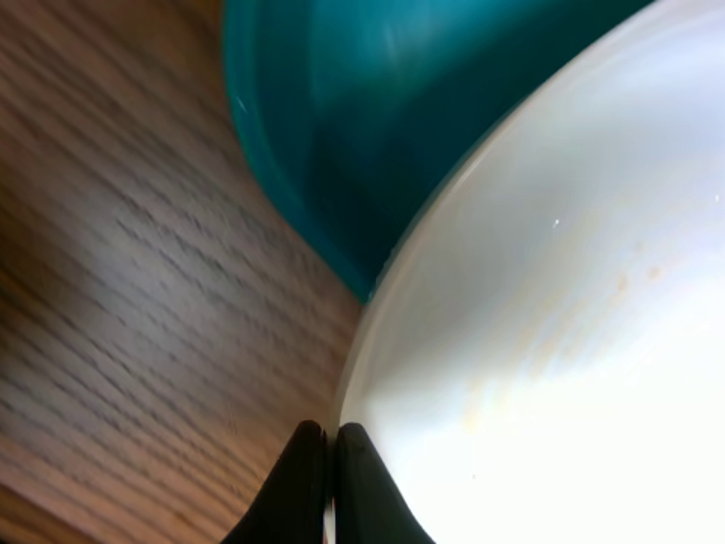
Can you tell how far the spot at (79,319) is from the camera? 116 mm or so.
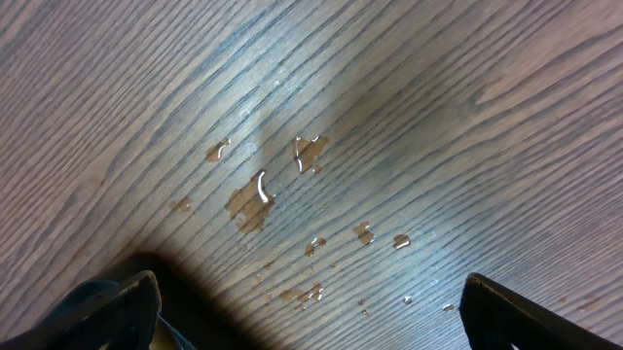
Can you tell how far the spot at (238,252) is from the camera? 225 mm or so.
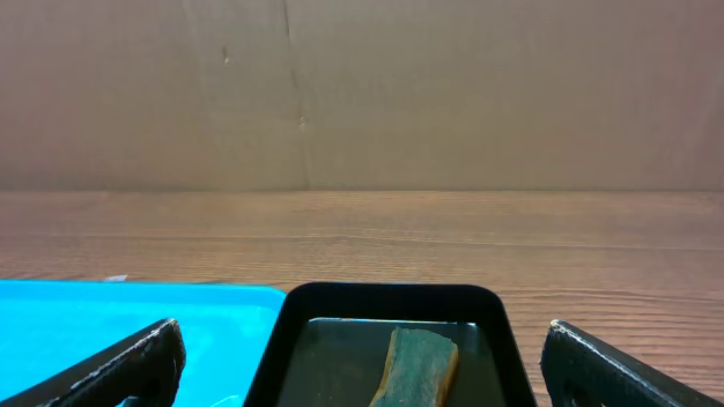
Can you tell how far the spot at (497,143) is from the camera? 592 mm or so.
